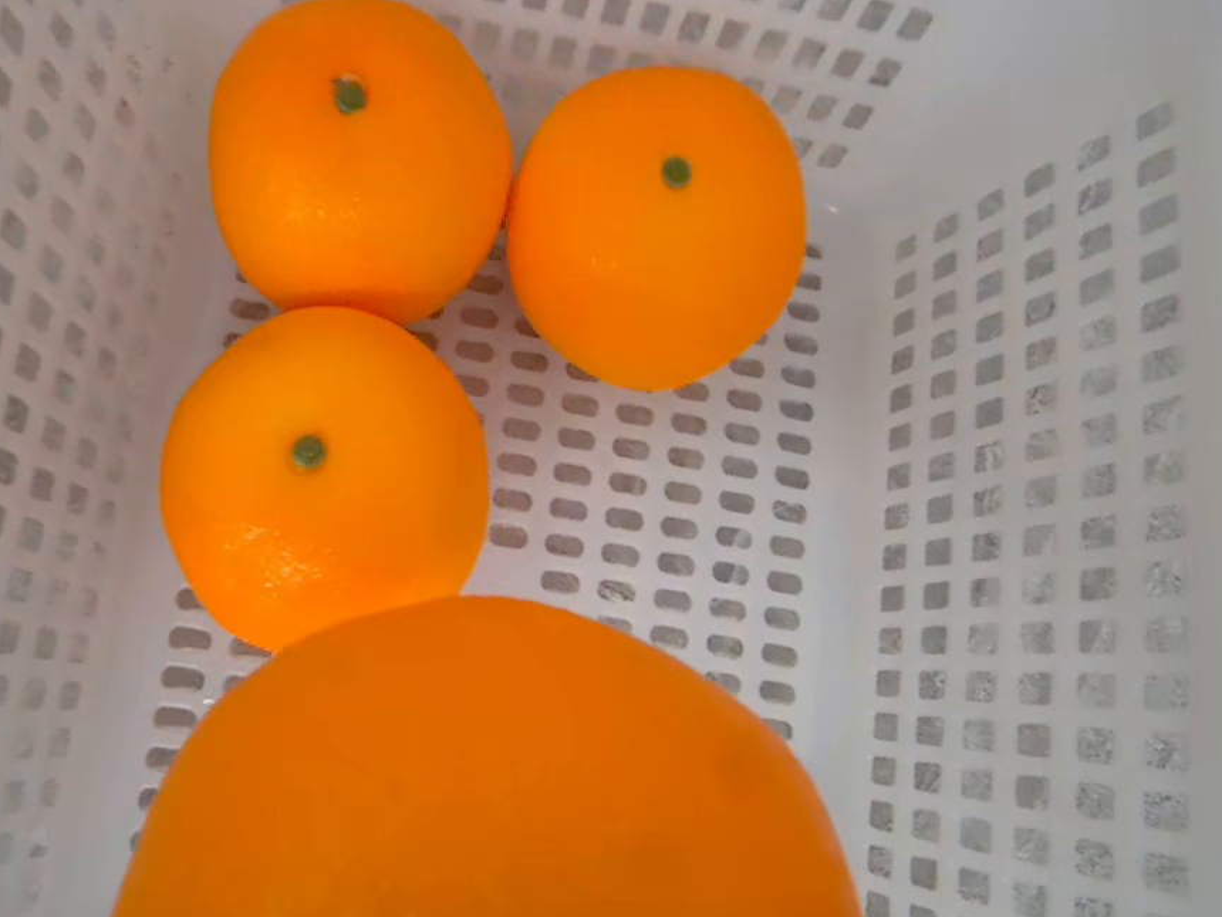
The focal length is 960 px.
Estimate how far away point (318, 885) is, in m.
0.07
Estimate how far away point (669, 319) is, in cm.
22.6
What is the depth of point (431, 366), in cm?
21.8
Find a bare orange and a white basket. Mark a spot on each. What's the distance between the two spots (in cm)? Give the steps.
Bare orange: pixel (354, 125), depth ≈ 22.0 cm
White basket: pixel (959, 522), depth ≈ 23.7 cm
Offset across the image ≈ 17.1 cm
Depth offset = 23.7 - 22.0 = 1.7 cm
Straight-line distance = sqrt(offset across the image^2 + depth offset^2) = sqrt(17.1^2 + 1.7^2) = 17.2 cm
